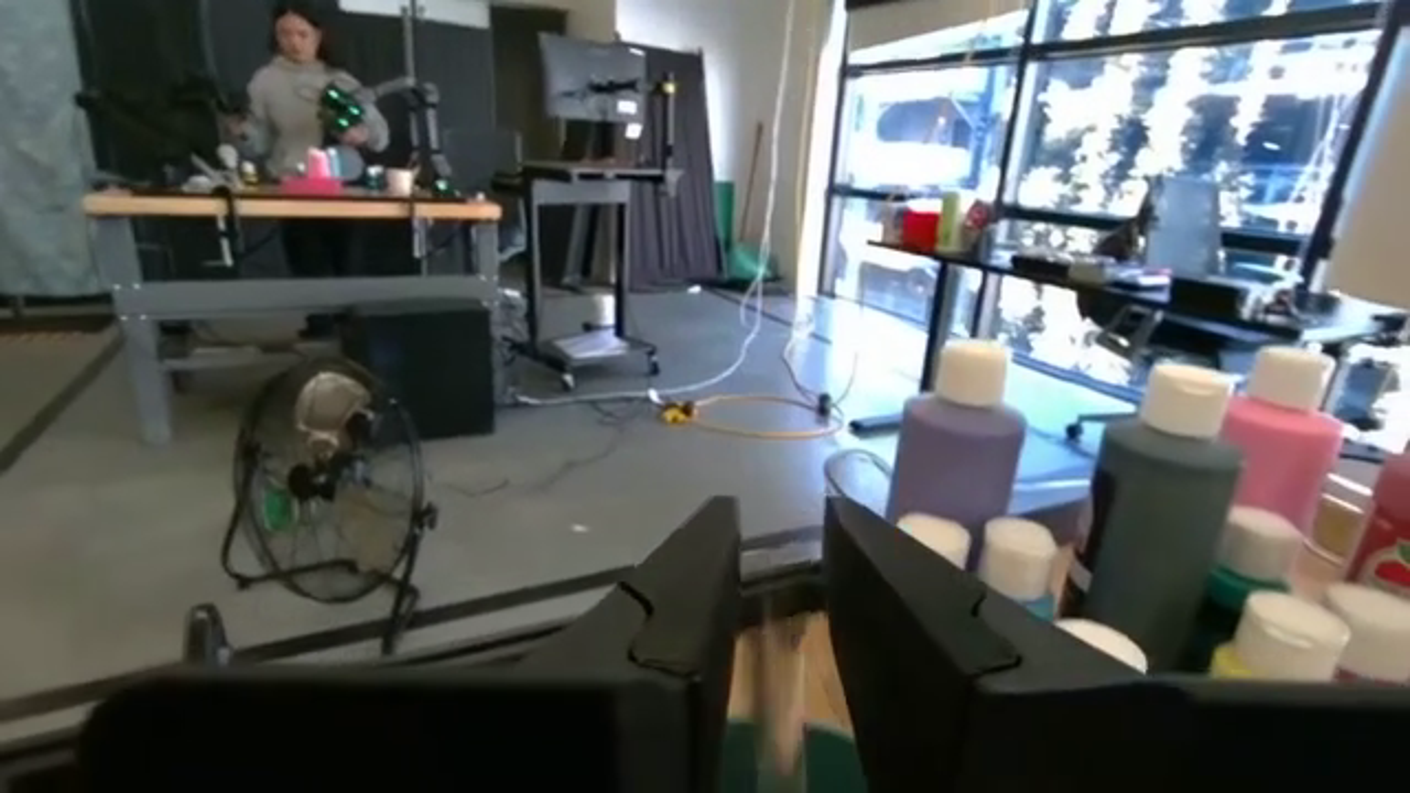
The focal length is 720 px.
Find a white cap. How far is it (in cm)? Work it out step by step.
Position in the image: (1186, 388)
Opposite edges: (1176, 435), (1194, 367)
Span in pixels = sqrt((1194 - 1176)^2 + (435 - 367)^2) = 70 px
True span: about 2.8 cm
Depth = focal length * true span / span in pixels = 720 * 2.8 / 70 = 28.8 cm
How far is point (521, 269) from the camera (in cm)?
371.1
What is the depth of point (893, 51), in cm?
467.6
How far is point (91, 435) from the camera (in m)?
2.507
